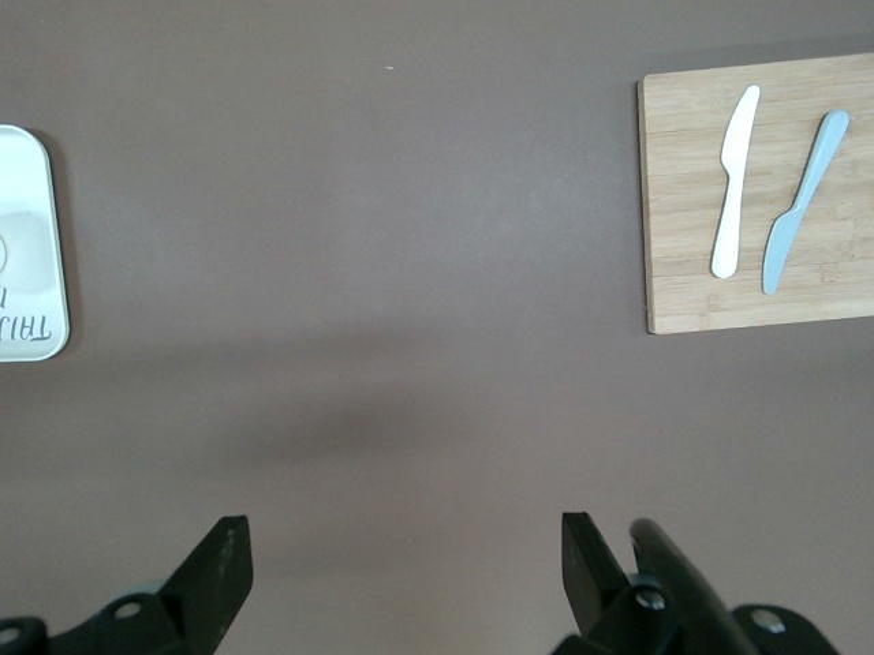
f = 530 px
Operator: Relative to the gripper's current aim, how far over and up or down is the board near (682, 205)? Report lengths in inches.
Robot: 9.3 inches right, then 5.4 inches up.
Operator: I need the approach-axis distance from the fingertips to the board near (682, 205). Report lengths in inches.
Robot: About 13.3 inches.
